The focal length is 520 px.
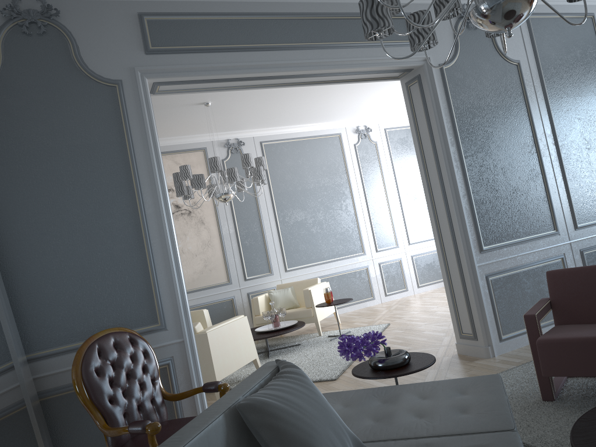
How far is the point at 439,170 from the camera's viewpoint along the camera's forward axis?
151 inches

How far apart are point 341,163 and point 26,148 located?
5.34 meters

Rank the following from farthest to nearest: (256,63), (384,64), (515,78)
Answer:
(515,78) → (384,64) → (256,63)

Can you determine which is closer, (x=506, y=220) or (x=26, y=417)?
(x=26, y=417)

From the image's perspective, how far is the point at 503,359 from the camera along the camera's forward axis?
3.60m

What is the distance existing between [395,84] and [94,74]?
4161 millimetres

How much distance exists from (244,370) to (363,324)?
5.91ft

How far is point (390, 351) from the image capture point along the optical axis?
252cm

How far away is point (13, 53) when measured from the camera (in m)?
2.76

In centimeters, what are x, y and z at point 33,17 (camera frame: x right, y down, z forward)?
(-144, -107, 281)

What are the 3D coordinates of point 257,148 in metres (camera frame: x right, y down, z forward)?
(-0.56, -0.91, 7.15)

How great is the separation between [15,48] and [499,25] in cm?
243

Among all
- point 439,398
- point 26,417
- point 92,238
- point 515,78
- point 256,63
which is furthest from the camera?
point 515,78

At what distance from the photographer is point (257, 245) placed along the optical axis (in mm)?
6958

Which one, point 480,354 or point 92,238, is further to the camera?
point 480,354

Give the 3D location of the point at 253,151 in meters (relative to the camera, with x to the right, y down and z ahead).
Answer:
(-0.61, -0.87, 7.12)

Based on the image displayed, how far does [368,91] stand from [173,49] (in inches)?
144

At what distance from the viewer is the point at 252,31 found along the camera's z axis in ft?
10.9

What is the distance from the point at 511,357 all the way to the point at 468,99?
1910 millimetres

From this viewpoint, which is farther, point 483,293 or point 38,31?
point 483,293

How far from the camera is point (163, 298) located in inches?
114

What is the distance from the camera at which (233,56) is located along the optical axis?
3.25m

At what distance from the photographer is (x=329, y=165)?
24.7 ft
